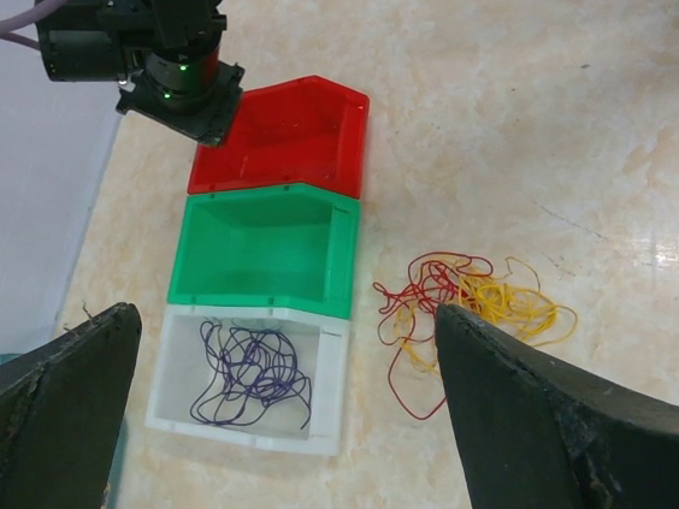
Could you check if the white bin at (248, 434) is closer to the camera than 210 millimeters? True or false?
false
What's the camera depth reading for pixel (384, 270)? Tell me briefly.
Roughly 524 millimeters from the viewpoint.
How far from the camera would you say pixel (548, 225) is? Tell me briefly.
Maybe 478 millimeters.
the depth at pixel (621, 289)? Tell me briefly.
Estimated at 441 millimeters.
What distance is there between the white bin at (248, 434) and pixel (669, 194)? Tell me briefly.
I'd say 401 millimeters.
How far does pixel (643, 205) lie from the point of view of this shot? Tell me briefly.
454 millimeters.
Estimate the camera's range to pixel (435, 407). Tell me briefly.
Close to 465 millimeters.
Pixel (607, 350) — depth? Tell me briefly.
The depth is 431 millimeters.
